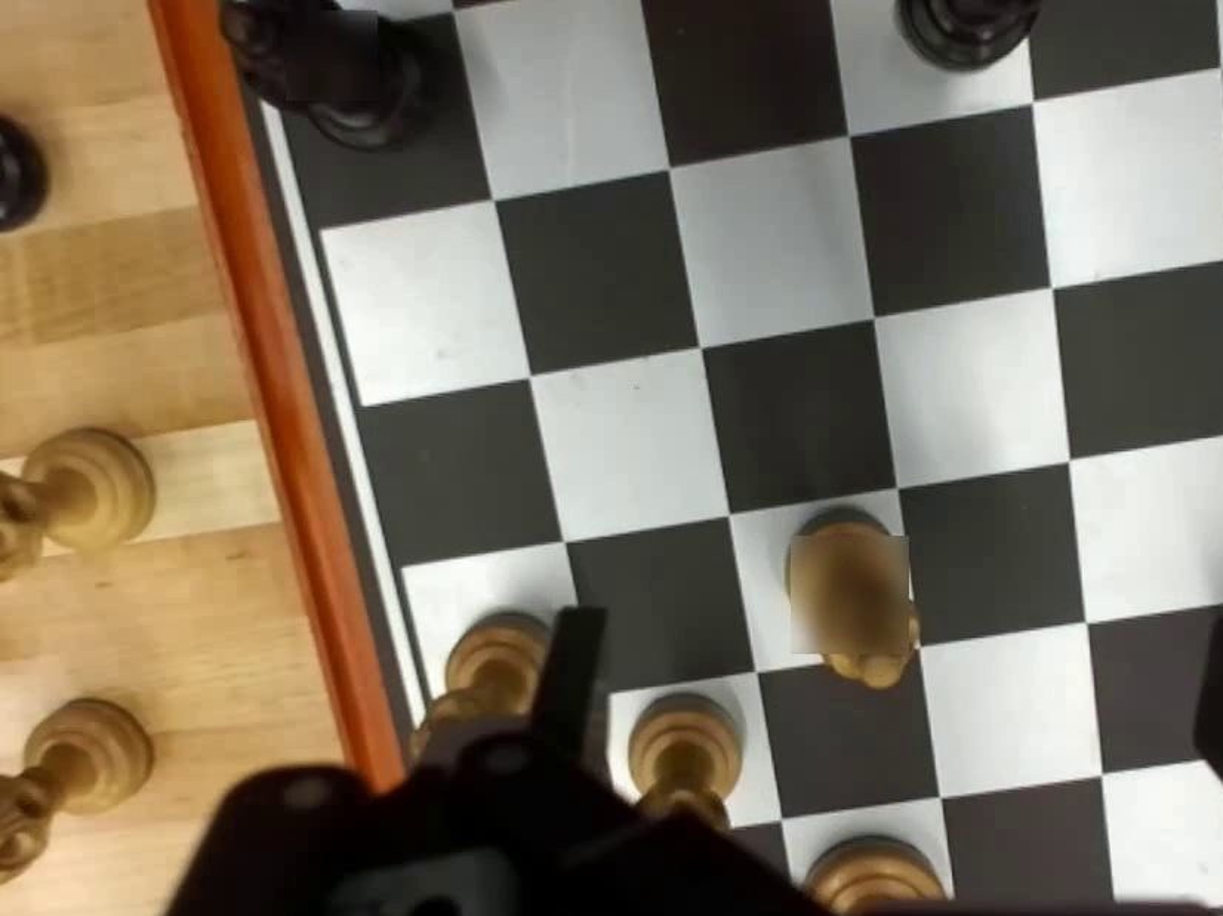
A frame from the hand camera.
Q1. In this image, is the matt dark square seen at (943, 172) narrower than 50 millimetres? Answer yes or no.
A1. yes

Q2. Camera distance of the matt dark square seen at (943, 172)? [millimetres]
A2. approx. 238 millimetres

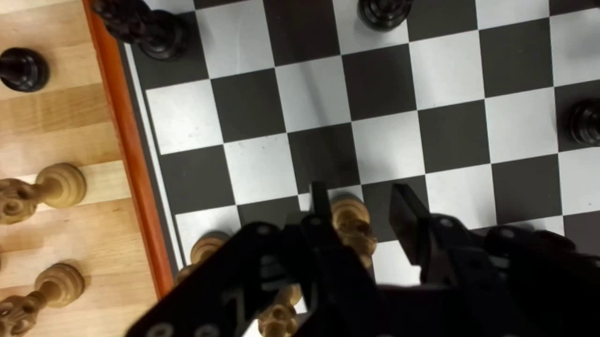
Q3. Camera distance of the matt dark square seen at (515, 43)? [millimetres]
A3. approx. 199 millimetres

